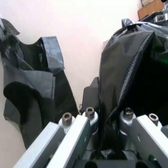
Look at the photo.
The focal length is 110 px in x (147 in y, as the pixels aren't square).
Of the point at (61, 82) and the point at (90, 34), the camera is farther from the point at (90, 34).
Seen from the camera, the point at (73, 80) lies at a depth of 56.1 centimetres.
The estimated distance from the point at (73, 80) to the point at (68, 91) is 10.5 centimetres.
Measured in 3D, the distance from the point at (88, 50) to the point at (33, 44) is 33.6 centimetres.
The point at (88, 50) is at a depth of 67.7 centimetres.
The point at (10, 123) sits 36.9 centimetres from the camera.
The actual distance between the point at (90, 34) and the point at (10, 123) is close to 54.2 centimetres.
